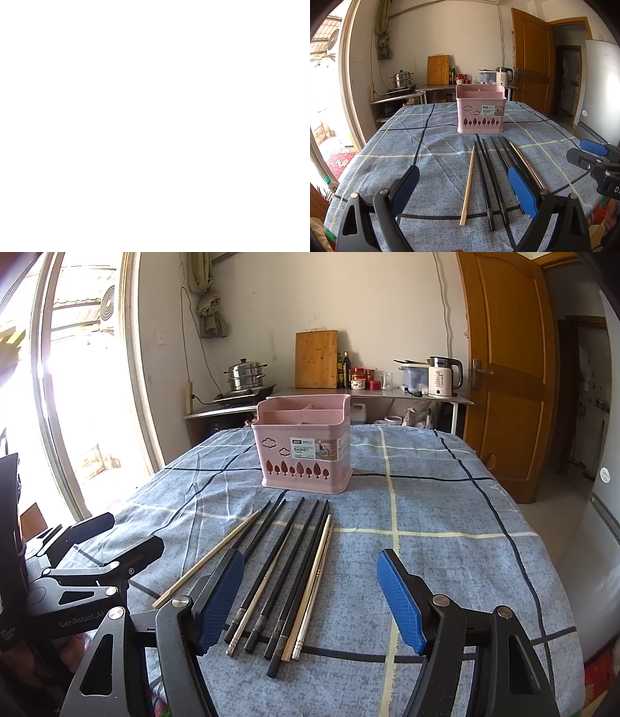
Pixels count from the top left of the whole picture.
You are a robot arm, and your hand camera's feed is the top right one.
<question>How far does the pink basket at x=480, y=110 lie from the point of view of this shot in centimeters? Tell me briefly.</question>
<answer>Its depth is about 33.3 centimeters.</answer>
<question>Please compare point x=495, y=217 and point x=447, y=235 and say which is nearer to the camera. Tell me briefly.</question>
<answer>That's point x=447, y=235.</answer>
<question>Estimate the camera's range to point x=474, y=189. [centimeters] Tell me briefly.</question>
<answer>It's about 18.9 centimeters away.</answer>
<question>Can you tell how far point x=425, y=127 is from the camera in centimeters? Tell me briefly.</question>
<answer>39.9 centimeters, roughly.</answer>
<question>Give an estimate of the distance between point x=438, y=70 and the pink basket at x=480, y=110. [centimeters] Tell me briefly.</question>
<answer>That's roughly 141.3 centimeters.</answer>
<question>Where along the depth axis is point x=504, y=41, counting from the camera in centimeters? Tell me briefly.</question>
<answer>Roughly 134.7 centimeters from the viewpoint.</answer>
